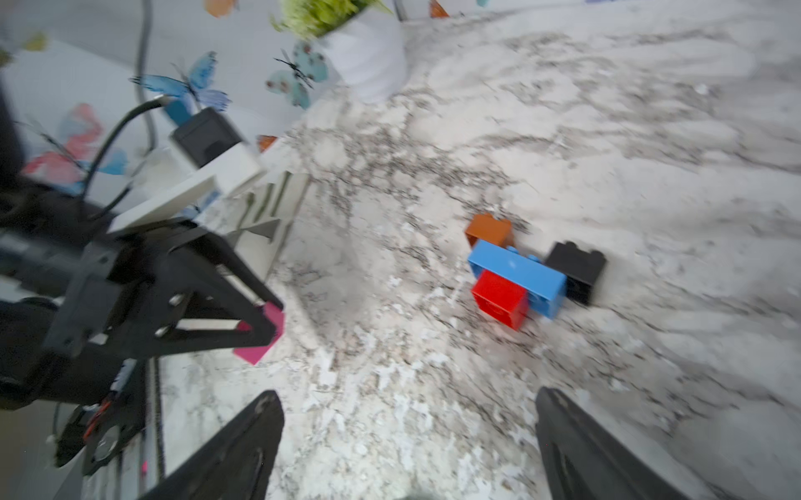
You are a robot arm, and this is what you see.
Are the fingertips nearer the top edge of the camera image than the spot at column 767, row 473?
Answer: Yes.
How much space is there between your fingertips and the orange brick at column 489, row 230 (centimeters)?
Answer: 15.2 centimeters.
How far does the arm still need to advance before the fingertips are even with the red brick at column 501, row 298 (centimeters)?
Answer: 8.9 centimeters.
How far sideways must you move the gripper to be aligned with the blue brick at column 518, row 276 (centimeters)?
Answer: Right by 7.5 centimeters.
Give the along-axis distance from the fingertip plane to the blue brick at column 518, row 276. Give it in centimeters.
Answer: 9.7 centimeters.
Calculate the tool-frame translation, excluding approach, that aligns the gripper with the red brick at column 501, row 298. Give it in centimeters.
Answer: Right by 6.4 centimeters / down by 2.2 centimeters.
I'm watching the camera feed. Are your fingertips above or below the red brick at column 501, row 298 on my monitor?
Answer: Below.
